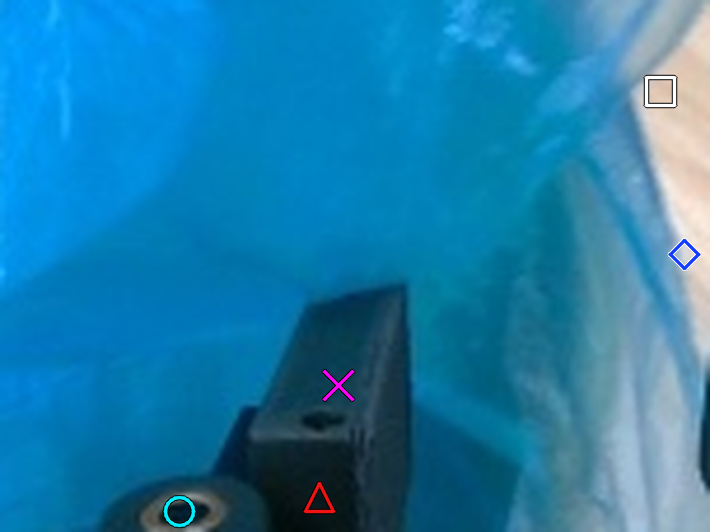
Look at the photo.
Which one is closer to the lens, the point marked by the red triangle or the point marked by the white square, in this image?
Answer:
The point marked by the red triangle
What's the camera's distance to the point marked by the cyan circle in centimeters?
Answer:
6.9 centimetres
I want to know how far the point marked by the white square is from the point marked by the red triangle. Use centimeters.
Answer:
41.8 centimetres
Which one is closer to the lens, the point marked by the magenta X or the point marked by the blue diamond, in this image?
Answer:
The point marked by the magenta X
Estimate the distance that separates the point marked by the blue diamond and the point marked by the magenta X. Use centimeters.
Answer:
35.1 centimetres
